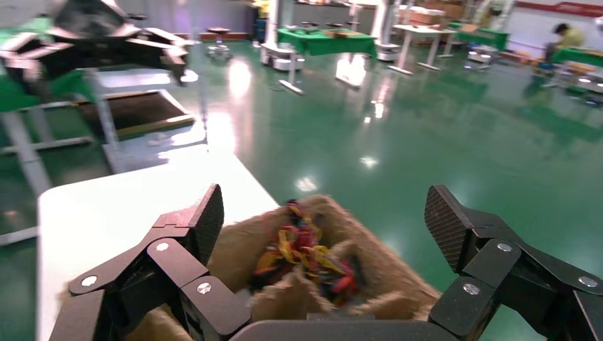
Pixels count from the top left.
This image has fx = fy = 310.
Which one is more in the foreground, pixel (517, 183) or pixel (414, 285)?
Pixel (414, 285)

Which has the larger depth value, pixel (418, 151) or pixel (378, 16)?
Pixel (378, 16)

Can you tell how far pixel (474, 168) is from the camera?
2.65m

please estimate depth for pixel (111, 103)
1.87m

